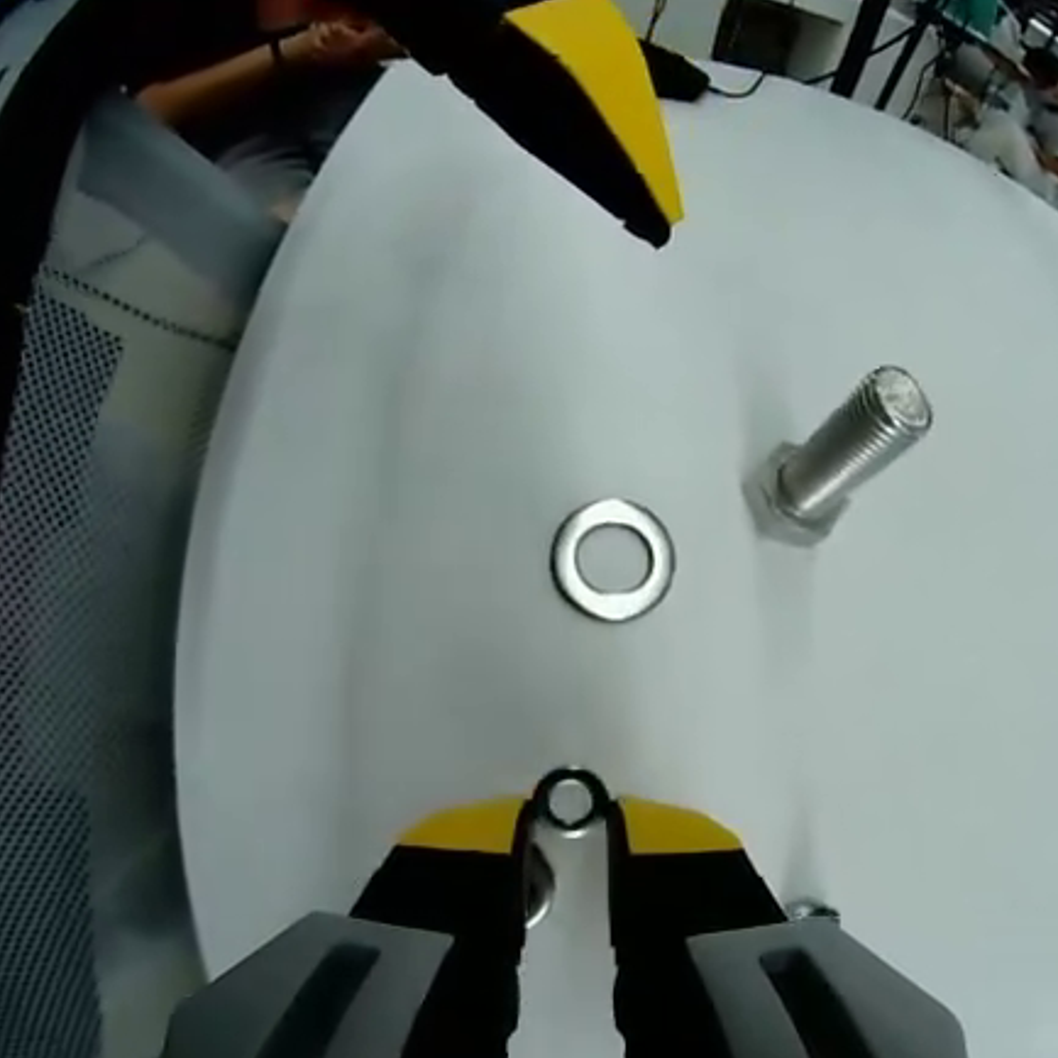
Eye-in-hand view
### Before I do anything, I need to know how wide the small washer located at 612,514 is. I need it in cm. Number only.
3.5

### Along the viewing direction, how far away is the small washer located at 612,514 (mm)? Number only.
150

